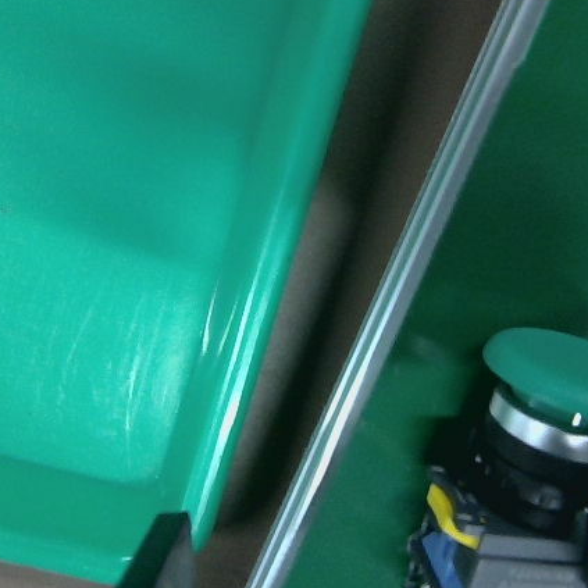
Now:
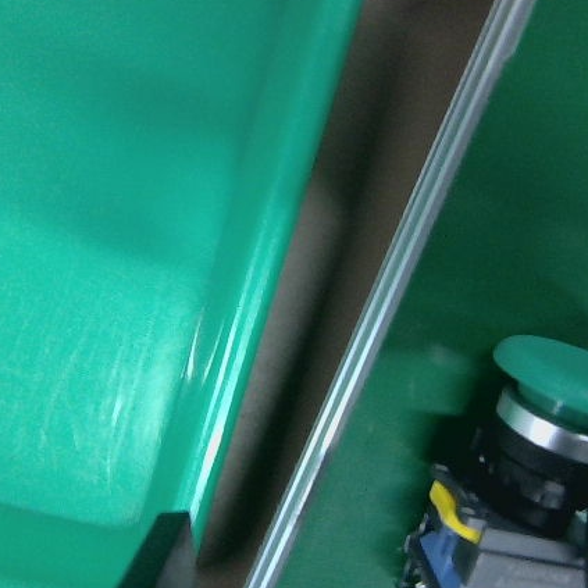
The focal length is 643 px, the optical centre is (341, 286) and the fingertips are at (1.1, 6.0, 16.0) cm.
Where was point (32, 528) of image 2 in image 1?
[50, 483]
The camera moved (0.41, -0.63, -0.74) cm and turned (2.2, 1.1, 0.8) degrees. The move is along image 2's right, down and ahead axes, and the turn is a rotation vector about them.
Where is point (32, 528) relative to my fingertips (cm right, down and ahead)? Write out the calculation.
Match in image 1: (50, 483)
Lens distortion: small
With the camera's turn undone = (50, 483) rotated by (-2.2, -1.1, -0.8) degrees = (34, 517)
Parallax in y = 517 − 528 = -11 px
Pixels from centre = 517 − 286 = 231 px
Depth = (focal length × move down − pixels from centre × move ahead) ÷ parallax = (643 × (-0.63) − 231 × (-0.74)) ÷ (-11) = (-405.09 − (-170.94)) ÷ (-11) = -234.15 ÷ (-11) = 21.3 cm
Right of the camera = (x − centre x) × depth ÷ focal length = (32 − 341) × 21.3 ÷ 643 = -10.2 cm
Down from the camera = (y − centre y) × depth ÷ focal length = (528 − 286) × 21.3 ÷ 643 = 8.0 cm
From the fingertips = (right, down, depth) − fingertips = (-10.2, 8.0, 21.3) − (1.1, 6.0, 16.0) = (-11.3, 2.0, 5.3) cm
Between the fingers? no
